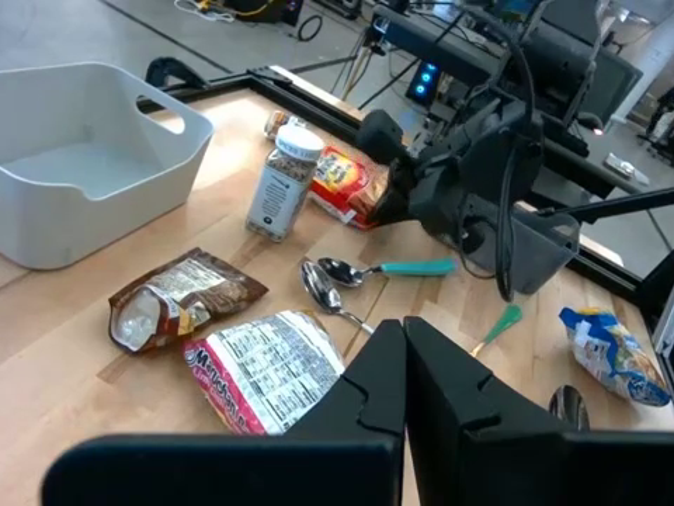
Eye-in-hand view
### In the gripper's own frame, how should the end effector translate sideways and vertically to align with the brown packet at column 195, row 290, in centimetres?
Shift 13.7 cm left and 8.9 cm down.

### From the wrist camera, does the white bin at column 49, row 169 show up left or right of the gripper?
Left, no doubt.

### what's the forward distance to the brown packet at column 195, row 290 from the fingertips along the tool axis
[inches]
About 8.9 in along the axis.

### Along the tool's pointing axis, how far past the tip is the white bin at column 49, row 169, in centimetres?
31.2 cm or so.

